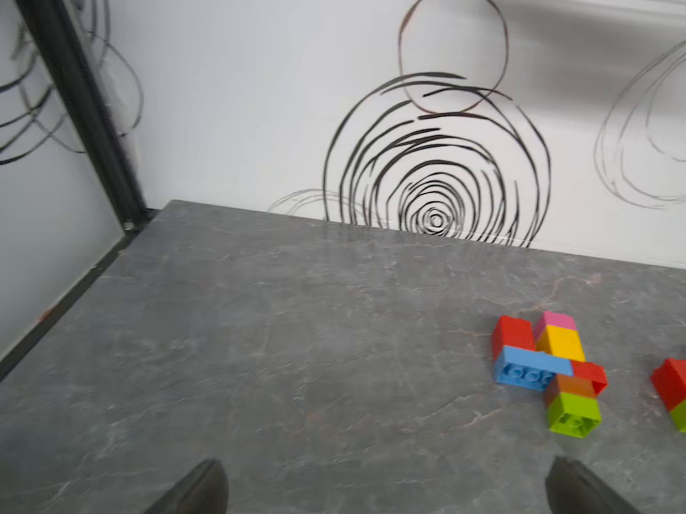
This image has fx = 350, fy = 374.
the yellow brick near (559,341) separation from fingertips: 31.0 centimeters
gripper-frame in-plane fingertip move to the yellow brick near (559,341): 17.6 centimeters to the right, 11.1 centimeters down
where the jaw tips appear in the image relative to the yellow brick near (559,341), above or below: below
